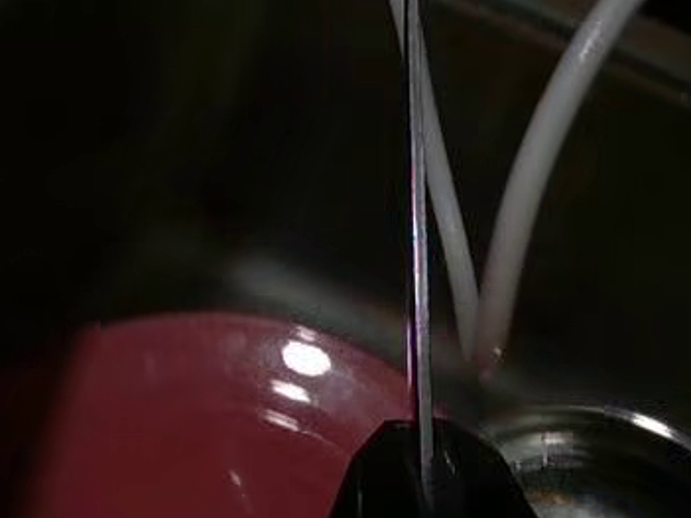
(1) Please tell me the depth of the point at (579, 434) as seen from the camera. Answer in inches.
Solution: 13.9 inches
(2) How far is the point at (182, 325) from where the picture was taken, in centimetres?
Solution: 31.2 centimetres
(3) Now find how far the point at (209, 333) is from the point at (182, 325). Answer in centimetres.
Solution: 1.1 centimetres
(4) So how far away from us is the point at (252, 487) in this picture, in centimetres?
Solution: 28.0 centimetres
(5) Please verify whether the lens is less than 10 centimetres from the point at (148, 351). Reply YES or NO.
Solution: NO
